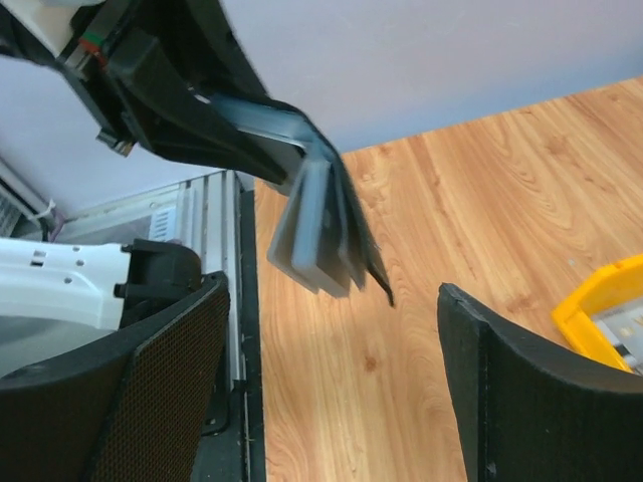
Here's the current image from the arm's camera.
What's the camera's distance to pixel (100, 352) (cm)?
Somewhere near 8.8 cm.
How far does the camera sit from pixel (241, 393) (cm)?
Estimated at 45.7 cm.
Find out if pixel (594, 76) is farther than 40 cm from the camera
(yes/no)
yes
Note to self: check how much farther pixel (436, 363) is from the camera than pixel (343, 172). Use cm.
About 21.2 cm further away.
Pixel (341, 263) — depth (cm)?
22.0 cm.
